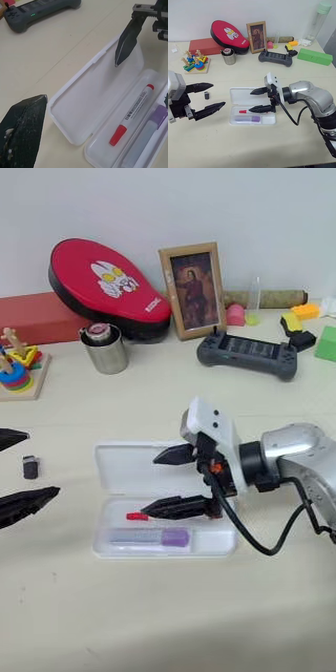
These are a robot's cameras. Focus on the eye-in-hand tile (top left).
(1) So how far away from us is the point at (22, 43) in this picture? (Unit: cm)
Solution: Seen from the camera, the point at (22, 43) lies at a depth of 44.2 cm.
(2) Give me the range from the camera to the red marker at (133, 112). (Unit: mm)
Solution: From where the picture was taken, the red marker at (133, 112) is about 285 mm away.
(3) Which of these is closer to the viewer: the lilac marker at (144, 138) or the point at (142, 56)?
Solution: Between the lilac marker at (144, 138) and the point at (142, 56), the one closer to the camera is the lilac marker at (144, 138).
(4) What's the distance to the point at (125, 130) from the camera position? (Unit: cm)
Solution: From the lens, the point at (125, 130) is about 26.6 cm away.
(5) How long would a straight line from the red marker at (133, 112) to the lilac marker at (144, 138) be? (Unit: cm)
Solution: The red marker at (133, 112) and the lilac marker at (144, 138) are 4.5 cm apart.
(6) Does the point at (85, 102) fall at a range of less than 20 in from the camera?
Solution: yes
